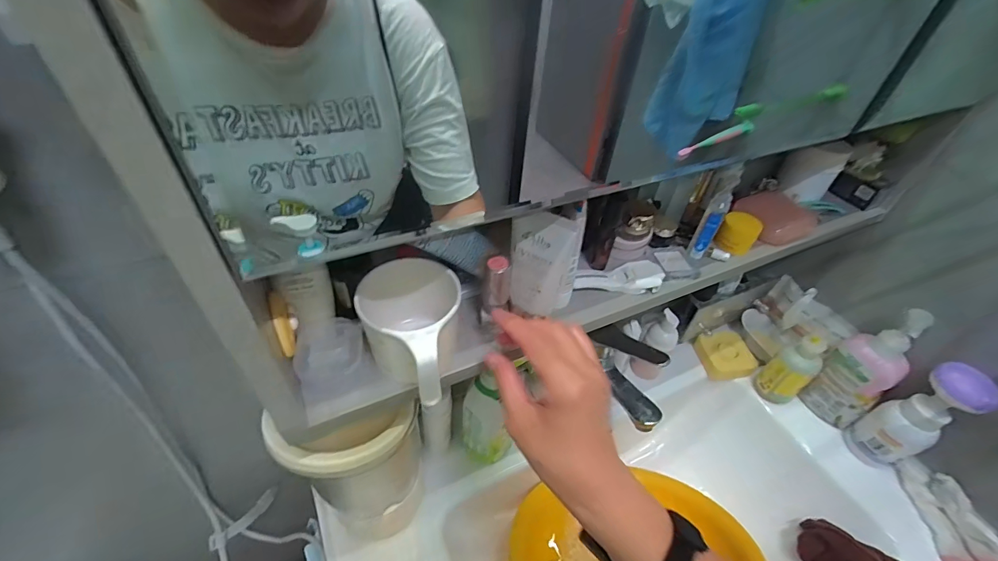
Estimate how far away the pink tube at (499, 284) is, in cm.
35.1
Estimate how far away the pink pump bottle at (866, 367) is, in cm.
63.2
